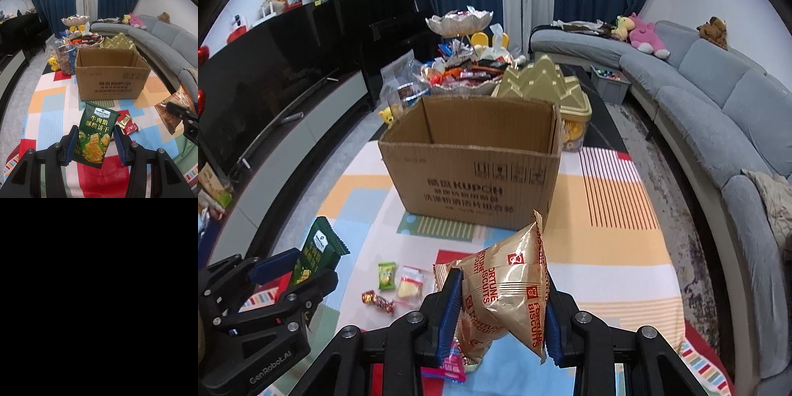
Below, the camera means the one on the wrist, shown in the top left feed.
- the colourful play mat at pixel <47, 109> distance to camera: 32.9 cm
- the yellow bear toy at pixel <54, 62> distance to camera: 44.0 cm
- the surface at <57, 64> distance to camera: 45.6 cm
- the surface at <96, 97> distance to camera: 33.7 cm
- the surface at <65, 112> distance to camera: 32.6 cm
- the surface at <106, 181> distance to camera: 18.9 cm
